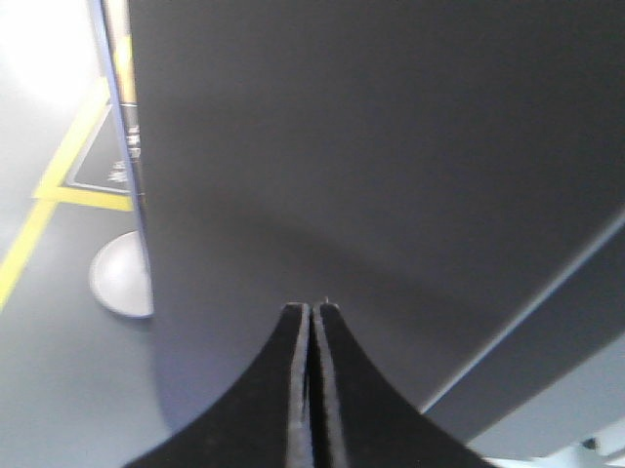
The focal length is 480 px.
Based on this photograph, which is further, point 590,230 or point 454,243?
point 454,243

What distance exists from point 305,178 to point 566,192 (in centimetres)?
18.3

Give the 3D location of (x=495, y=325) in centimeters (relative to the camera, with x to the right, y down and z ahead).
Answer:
(11.1, 6.2, 29.3)

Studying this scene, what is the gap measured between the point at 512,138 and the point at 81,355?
1.199 m

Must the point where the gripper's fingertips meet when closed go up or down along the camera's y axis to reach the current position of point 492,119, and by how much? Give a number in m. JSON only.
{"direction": "up", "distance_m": 0.079}

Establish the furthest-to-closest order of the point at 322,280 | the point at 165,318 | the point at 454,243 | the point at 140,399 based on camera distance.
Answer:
1. the point at 140,399
2. the point at 165,318
3. the point at 322,280
4. the point at 454,243

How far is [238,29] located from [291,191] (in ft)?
0.403

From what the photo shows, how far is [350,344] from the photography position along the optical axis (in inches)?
3.77

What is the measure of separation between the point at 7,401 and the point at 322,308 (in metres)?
1.242

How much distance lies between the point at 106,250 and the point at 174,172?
0.955 meters

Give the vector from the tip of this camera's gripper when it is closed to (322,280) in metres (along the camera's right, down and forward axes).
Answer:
(0.010, 0.020, 0.290)

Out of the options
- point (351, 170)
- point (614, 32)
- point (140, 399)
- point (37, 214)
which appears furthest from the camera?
point (37, 214)

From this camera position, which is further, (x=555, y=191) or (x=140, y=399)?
(x=140, y=399)

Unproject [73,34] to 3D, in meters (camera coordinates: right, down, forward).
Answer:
(-0.977, -0.776, 1.989)

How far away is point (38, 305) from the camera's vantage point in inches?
48.54

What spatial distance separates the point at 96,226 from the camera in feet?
4.638

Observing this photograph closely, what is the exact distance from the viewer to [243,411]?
0.072 meters

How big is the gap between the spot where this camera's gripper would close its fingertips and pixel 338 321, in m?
0.020

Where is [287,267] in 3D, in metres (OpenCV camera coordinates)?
(-0.022, 0.042, 0.441)

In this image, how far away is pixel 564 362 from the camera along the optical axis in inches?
10.96

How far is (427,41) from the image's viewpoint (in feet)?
0.768

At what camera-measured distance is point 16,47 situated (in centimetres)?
188.2

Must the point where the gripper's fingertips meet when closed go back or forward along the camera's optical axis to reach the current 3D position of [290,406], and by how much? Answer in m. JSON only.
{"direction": "back", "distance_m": 0.047}

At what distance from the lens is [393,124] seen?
0.905 ft

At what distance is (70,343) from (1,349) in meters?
0.153

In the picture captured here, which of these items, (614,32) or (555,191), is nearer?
(614,32)

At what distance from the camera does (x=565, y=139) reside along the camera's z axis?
21.1 centimetres
